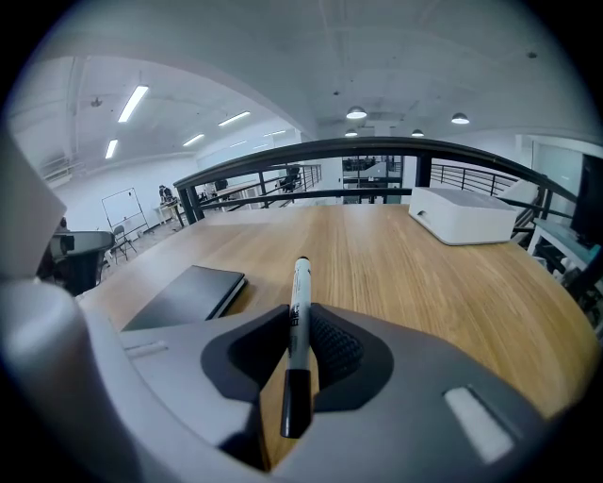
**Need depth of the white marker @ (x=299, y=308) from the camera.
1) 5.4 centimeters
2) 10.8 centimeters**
2

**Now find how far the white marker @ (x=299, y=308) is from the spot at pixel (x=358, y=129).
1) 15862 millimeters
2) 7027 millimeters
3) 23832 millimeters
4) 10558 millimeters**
2

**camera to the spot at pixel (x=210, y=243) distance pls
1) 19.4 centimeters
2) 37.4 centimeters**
2

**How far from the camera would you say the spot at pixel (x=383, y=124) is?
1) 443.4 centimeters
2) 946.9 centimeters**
1

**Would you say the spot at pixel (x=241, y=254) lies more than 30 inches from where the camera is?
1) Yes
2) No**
2

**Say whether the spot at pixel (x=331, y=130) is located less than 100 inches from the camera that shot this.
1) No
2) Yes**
1

